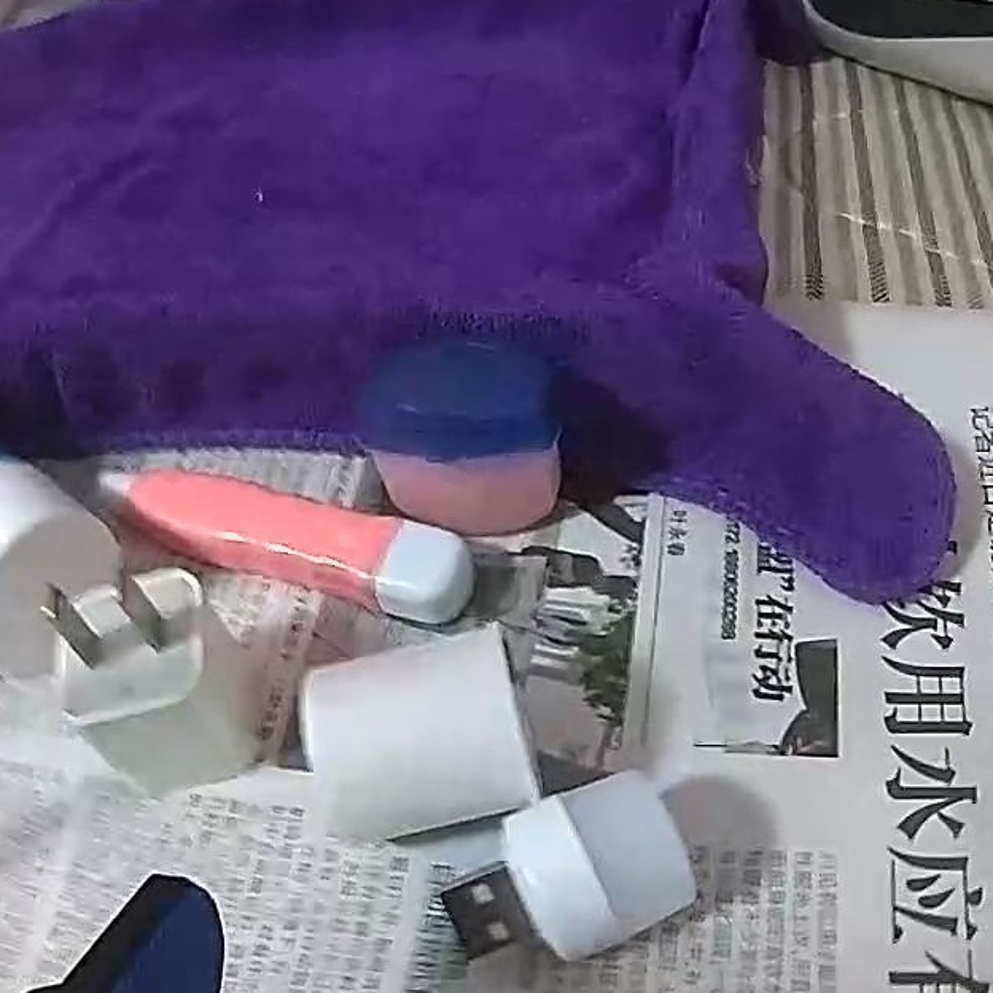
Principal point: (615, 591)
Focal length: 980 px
Give me the signed offset of the blue lid from the camera along each of the axes x right, y forward, z up, in meters.
(-0.033, 0.161, 0.034)
